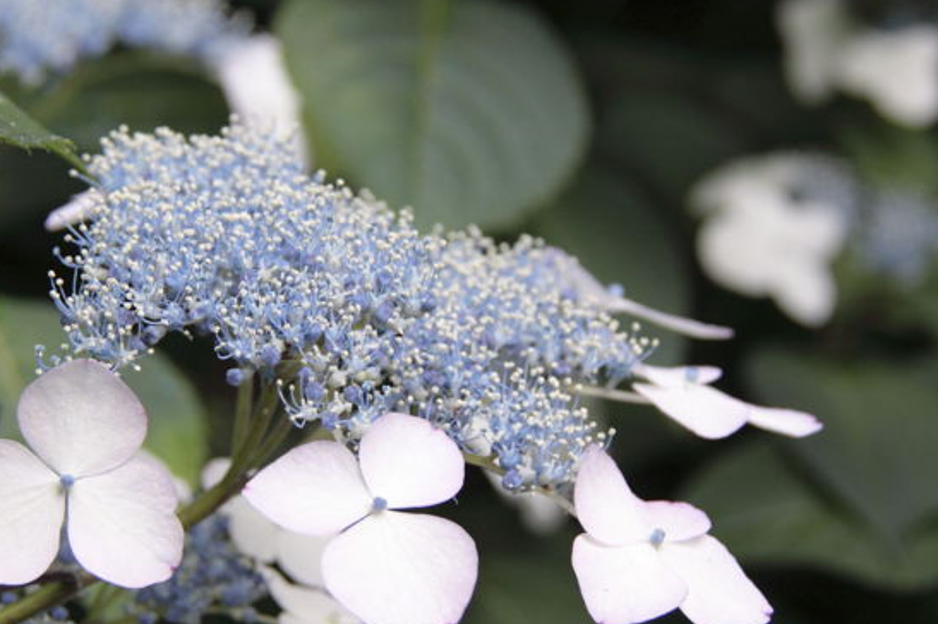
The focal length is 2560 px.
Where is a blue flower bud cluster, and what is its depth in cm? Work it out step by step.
Location: (342, 297)
Opposite edges: (90, 218), (611, 386)
Size in pixels = √((611 - 90)² + (386 - 218)²) = 547 px
True size ≈ 7.5 cm
Distance = focal length × true size / size in pixels = 2560 × 7.5 / 547 = 35.1 cm
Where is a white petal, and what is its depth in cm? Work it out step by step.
Location: (403, 571)
Opposite edges: (324, 566), (475, 576)
Size in pixels = √((475 - 324)² + (576 - 566)²) = 151 px
True size ≈ 1.9 cm
Distance = focal length × true size / size in pixels = 2560 × 1.9 / 151 = 32.2 cm
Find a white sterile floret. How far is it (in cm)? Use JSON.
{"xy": [62, 489], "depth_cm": 33.4}
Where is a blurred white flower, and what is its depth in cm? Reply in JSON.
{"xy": [654, 559], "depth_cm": 33.9}
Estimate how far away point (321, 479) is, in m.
0.33
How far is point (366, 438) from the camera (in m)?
0.33
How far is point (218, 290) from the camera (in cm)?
34.2
